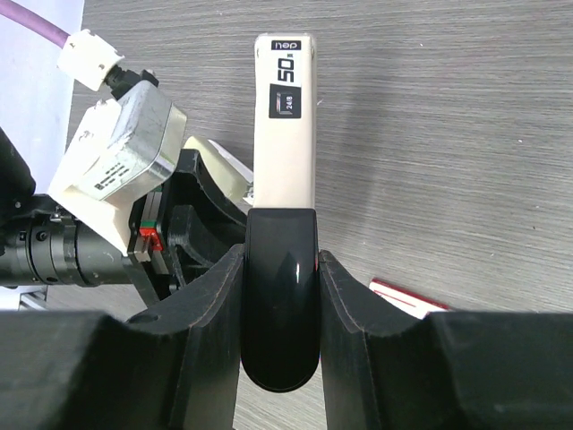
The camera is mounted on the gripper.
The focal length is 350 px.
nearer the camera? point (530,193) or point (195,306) point (195,306)
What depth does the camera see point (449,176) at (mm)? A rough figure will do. 298
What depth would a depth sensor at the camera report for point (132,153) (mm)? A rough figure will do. 129
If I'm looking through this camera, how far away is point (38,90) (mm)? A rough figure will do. 560
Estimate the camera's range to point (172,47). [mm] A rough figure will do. 449
